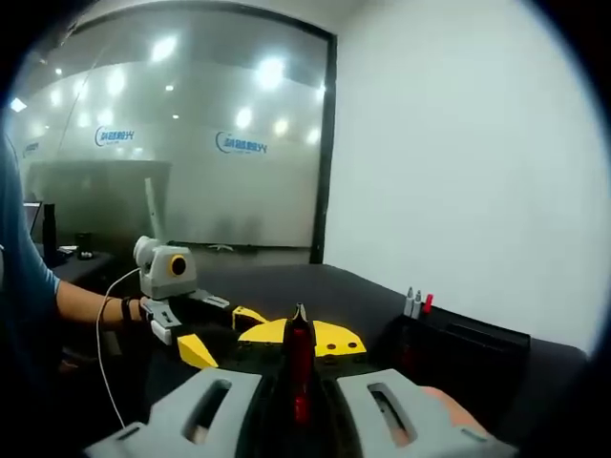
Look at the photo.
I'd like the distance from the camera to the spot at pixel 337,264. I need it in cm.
Maybe 91.8 centimetres.
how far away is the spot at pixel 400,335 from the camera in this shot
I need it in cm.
Maybe 24.4 centimetres.
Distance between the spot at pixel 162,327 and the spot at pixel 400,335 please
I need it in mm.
I'd say 306 millimetres.
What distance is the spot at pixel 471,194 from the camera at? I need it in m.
I'd estimate 0.400 metres.
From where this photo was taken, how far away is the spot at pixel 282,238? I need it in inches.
That's 37.9 inches.
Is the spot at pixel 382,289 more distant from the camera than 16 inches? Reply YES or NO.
YES
